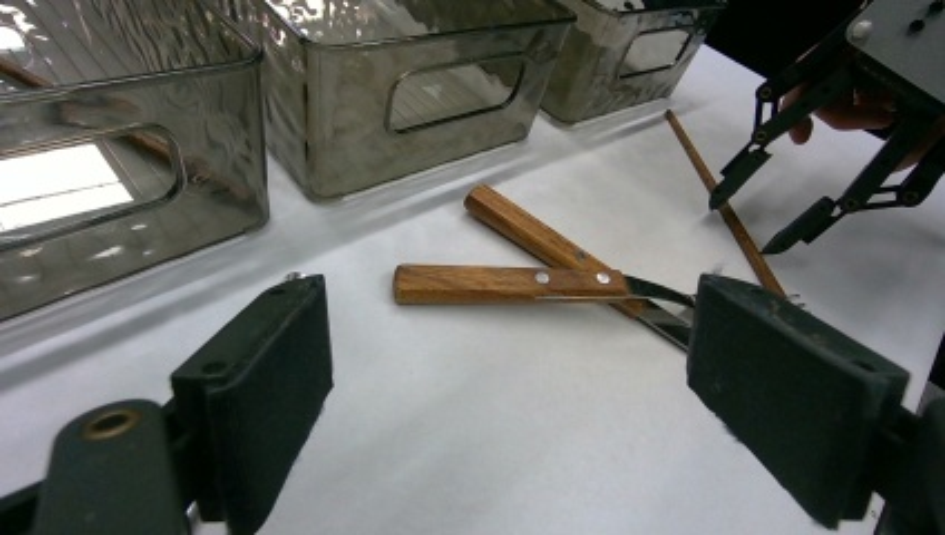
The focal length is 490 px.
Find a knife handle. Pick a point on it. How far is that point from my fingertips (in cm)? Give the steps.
Where the fingertips would meet: at (513, 300), depth ≈ 11.4 cm
Knife handle: at (429, 284), depth ≈ 19.6 cm
Forward = object depth − fingertip depth = 19.6 − 11.4 = 8.2 cm
Right of the fingertips ≈ -2.7 cm
Down from the fingertips ≈ -0.1 cm
Total distance = √(forward² + right² + down²) = √(8.2² + (-2.7)² + (-0.1)²) = 8.6 cm
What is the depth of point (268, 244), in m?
0.205
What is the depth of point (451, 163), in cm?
27.2
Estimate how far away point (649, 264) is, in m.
0.255
